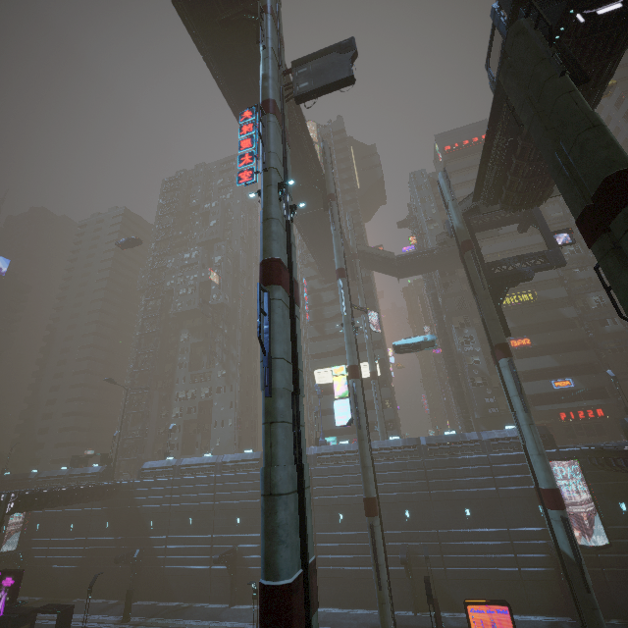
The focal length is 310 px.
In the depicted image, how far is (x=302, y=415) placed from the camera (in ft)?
34.1

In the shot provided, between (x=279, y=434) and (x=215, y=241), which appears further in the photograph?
(x=215, y=241)

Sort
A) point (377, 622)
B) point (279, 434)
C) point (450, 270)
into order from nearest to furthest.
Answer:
point (279, 434), point (377, 622), point (450, 270)

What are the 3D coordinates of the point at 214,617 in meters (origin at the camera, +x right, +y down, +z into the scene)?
(-9.35, 28.52, 29.48)

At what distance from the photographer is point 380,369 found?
47.6 metres

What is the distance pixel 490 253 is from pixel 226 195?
61.2 m

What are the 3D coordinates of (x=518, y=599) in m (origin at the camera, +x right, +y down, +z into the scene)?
(17.01, 23.70, 26.11)

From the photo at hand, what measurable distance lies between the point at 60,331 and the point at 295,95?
288 feet

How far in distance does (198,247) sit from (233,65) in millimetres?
53844

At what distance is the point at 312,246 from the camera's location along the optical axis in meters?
46.6

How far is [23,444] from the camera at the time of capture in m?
66.8

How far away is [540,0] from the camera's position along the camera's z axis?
12734 mm

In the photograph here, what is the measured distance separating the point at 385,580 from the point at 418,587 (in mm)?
13578

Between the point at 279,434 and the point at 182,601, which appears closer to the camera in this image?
the point at 279,434

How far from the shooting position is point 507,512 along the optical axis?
28.4 meters

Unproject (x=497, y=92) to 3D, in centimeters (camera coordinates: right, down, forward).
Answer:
(989, -1196, 1697)

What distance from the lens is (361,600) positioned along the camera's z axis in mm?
29125

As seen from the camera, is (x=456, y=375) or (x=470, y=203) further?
(x=456, y=375)

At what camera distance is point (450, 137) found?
58594mm

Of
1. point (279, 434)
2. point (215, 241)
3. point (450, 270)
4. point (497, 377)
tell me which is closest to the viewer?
point (279, 434)

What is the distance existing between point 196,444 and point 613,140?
208 feet

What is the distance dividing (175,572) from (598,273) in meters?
45.7

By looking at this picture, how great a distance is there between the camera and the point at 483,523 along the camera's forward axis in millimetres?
28641
